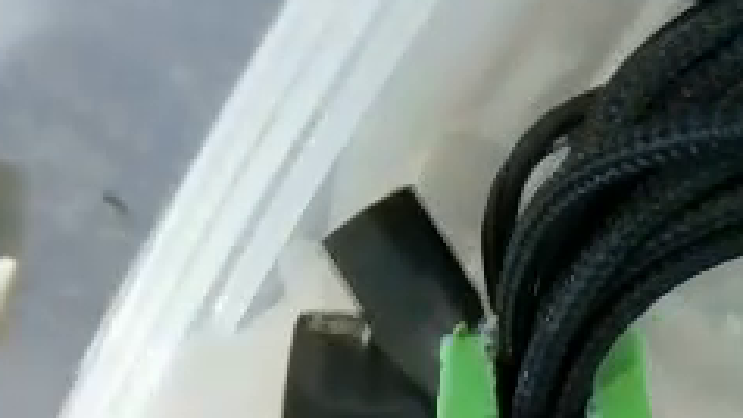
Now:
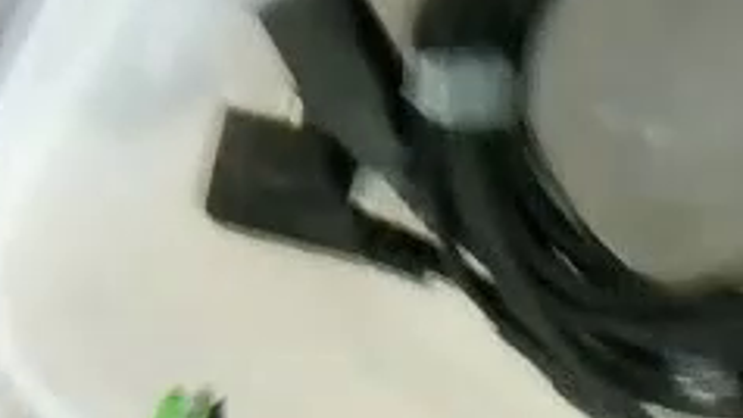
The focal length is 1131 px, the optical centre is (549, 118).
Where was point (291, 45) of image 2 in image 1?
[359, 275]
